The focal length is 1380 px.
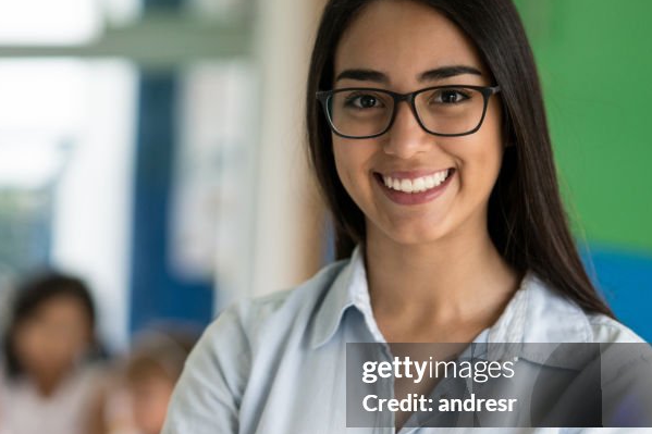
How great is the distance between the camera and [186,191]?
17.3ft

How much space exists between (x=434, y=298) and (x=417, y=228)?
10cm

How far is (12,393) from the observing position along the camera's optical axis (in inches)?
150

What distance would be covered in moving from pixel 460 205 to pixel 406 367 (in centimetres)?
18

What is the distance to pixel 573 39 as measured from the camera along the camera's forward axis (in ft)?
13.3

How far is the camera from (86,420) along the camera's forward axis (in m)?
3.82

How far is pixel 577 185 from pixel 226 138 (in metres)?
1.79

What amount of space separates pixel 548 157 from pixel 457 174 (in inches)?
3.7

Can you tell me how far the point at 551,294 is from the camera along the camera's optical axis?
1388mm

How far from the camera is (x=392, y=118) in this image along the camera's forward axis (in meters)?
1.31

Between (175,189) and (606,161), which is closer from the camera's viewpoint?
(606,161)

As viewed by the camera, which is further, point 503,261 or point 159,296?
point 159,296

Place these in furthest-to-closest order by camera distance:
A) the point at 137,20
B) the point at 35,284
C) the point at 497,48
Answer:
the point at 137,20
the point at 35,284
the point at 497,48

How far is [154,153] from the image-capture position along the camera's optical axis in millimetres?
5179

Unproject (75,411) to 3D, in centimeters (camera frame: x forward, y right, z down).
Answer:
(381, -70, 54)

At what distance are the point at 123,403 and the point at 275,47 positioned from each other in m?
1.75

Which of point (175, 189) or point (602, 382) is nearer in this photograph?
point (602, 382)

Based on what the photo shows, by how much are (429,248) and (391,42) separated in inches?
8.4

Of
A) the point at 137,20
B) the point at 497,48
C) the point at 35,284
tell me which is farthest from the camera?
the point at 137,20

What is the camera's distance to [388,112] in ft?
4.33

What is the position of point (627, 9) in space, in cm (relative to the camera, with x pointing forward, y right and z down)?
(388, 83, -57)

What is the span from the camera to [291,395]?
1362 millimetres

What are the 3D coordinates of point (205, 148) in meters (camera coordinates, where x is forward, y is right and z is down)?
(5.30, -0.47, -0.26)
